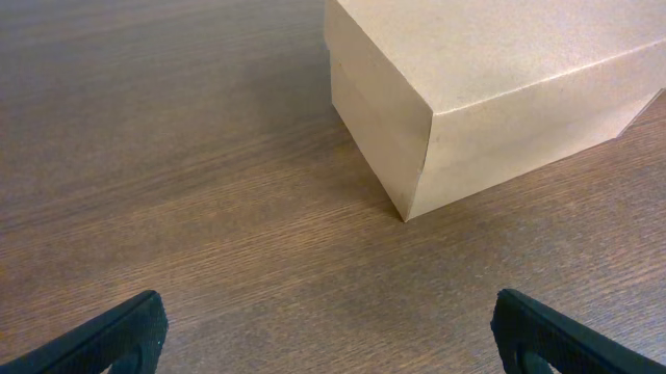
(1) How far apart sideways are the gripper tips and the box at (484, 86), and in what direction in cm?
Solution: Right 7.0 centimeters.
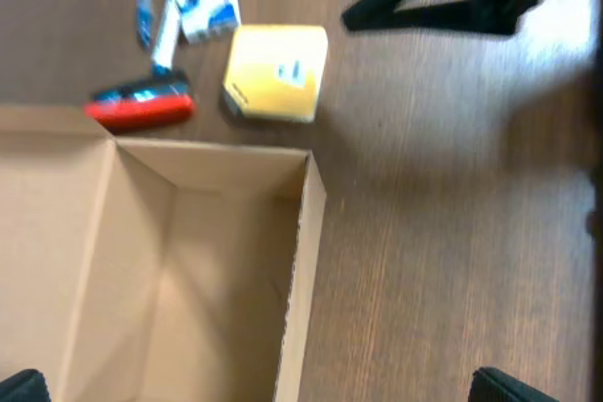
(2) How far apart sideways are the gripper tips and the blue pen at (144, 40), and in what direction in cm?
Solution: Left 11.5 centimeters.
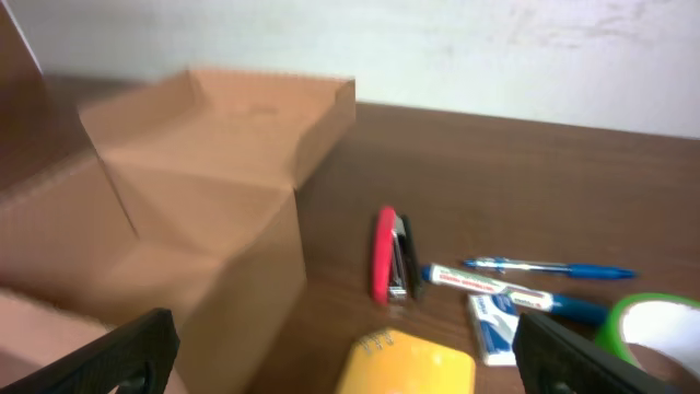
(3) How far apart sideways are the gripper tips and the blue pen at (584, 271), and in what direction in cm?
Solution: Right 20.3 centimeters.
